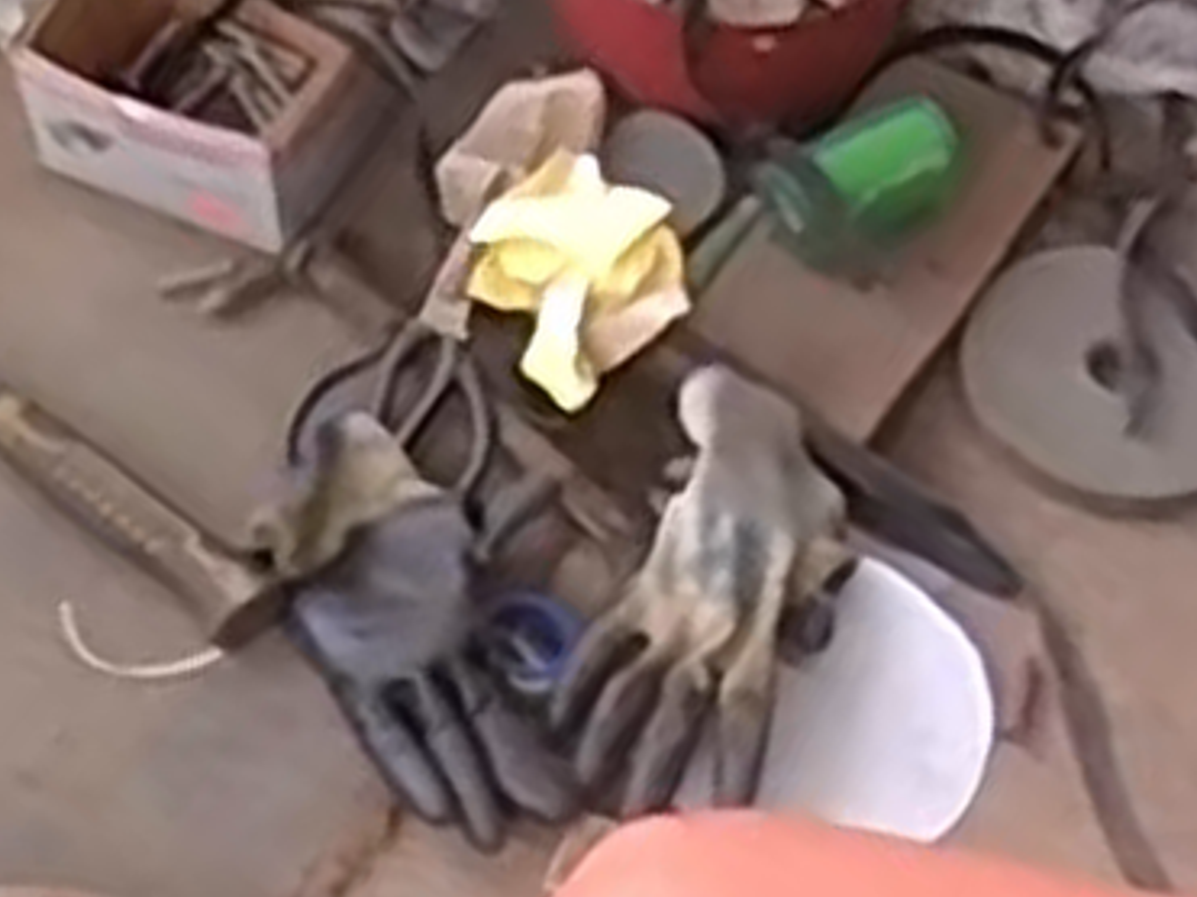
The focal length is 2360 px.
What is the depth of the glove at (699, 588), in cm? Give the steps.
Endpoints: (790, 403), (619, 818)
Physical size ~ 19.9 cm
Size in pixels = sqrt((790 - 619)**2 + (818 - 403)**2) = 449 px
Depth = focal length * physical size / size in pixels = 2360 * 19.9 / 449 = 104.6 cm
